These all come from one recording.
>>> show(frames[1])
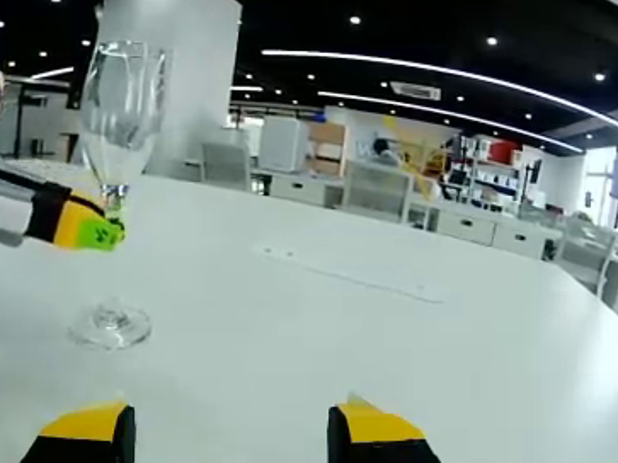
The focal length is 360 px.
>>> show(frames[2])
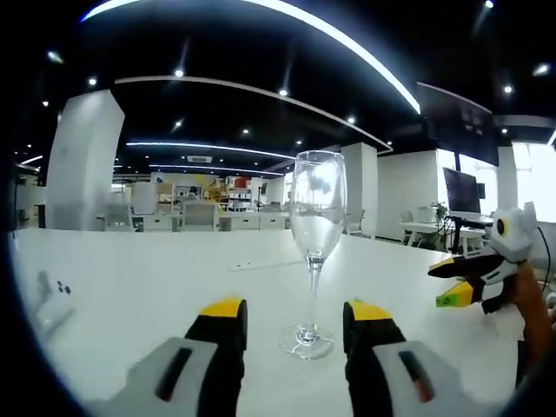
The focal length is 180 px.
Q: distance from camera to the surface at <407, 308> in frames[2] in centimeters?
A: 24 cm
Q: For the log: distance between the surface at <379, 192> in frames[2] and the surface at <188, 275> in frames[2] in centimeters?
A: 586 cm
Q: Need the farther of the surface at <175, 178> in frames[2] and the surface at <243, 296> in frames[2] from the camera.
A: The surface at <175, 178> in frames[2]
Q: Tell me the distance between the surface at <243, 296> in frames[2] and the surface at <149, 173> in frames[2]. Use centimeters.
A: 674 cm
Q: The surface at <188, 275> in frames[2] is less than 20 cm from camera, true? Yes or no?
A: No
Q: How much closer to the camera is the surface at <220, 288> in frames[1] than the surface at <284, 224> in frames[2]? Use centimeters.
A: 240 cm
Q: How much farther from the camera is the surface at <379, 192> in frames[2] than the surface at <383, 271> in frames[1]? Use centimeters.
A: 475 cm
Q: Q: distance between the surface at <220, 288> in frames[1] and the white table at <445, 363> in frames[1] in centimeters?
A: 24 cm
